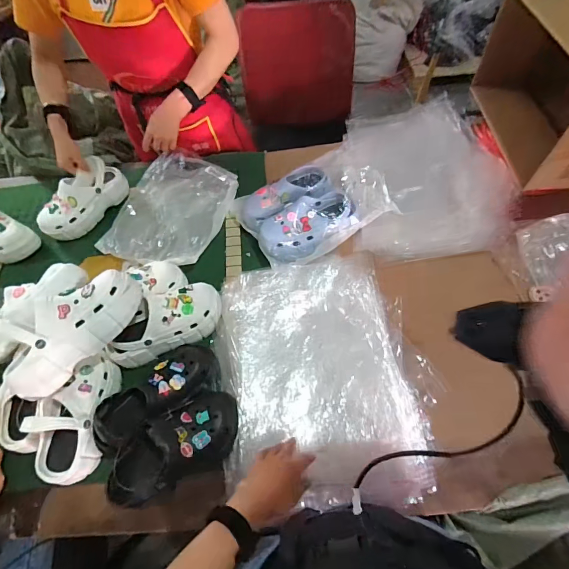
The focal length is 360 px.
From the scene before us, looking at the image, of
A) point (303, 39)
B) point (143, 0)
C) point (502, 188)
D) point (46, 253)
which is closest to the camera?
point (143, 0)

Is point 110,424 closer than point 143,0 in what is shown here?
Yes

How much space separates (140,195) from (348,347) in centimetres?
64.7

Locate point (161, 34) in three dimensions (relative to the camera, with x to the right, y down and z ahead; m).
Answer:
(-0.258, -0.526, 0.751)

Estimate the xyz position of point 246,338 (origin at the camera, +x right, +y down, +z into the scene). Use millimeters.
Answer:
(-76, 108, 707)

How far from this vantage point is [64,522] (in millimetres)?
631

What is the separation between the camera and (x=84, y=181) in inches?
35.66

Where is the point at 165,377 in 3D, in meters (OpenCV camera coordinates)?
(-0.221, 0.171, 0.660)

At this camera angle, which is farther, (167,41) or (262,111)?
(262,111)

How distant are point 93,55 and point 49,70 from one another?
0.150 m

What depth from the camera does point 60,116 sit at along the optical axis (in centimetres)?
86.9

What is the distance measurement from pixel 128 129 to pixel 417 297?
35.72 inches

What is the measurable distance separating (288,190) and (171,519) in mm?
699

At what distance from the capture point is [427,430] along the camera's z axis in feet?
2.038

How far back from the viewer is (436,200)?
89.6 cm

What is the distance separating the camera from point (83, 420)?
24.95 inches

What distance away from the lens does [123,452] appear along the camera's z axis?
0.608 metres

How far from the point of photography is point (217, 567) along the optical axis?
378 millimetres

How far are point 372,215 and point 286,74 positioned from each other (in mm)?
833

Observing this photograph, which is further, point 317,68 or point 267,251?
point 317,68

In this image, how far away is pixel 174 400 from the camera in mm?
643

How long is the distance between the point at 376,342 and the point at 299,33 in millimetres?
1142

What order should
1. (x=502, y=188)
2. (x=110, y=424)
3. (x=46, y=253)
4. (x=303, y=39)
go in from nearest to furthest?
(x=110, y=424)
(x=502, y=188)
(x=46, y=253)
(x=303, y=39)
